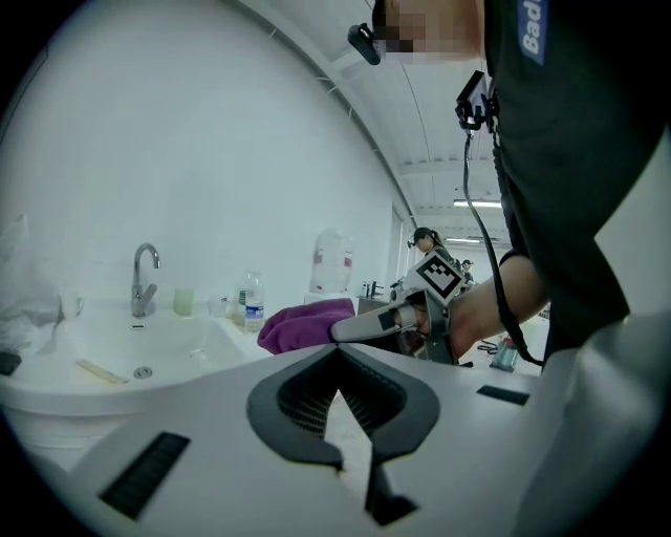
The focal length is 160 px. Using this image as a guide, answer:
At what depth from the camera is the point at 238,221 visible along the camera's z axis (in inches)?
28.06

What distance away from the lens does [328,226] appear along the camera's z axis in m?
1.307

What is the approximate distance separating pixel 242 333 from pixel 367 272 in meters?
1.698

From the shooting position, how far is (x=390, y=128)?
169.1 centimetres

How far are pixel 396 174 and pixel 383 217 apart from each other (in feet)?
2.956

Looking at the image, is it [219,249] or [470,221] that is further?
[470,221]

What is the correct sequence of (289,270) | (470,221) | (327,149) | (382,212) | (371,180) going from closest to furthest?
1. (289,270)
2. (327,149)
3. (371,180)
4. (382,212)
5. (470,221)

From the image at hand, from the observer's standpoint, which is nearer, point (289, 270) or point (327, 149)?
point (289, 270)

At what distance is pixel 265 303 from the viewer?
883 mm

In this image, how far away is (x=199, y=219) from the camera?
55.7 cm

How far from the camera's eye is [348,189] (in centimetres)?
152.0

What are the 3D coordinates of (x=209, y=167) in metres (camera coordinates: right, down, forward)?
(-0.594, -0.474, 0.545)

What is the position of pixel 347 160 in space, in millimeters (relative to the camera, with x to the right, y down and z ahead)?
(120, -1131, 1475)

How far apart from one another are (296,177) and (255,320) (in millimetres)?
937

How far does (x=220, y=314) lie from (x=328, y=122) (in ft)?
5.710

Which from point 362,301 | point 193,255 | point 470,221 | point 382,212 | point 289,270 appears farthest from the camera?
point 470,221

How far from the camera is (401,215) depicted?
3.740 metres

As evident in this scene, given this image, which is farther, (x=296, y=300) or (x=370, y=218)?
(x=370, y=218)

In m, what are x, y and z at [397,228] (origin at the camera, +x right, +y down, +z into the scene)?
(1.525, -0.994, 3.696)

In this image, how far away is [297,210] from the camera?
102.2cm

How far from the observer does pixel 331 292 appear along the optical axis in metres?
1.127

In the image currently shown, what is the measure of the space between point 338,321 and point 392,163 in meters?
2.783

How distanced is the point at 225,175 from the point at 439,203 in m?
4.399
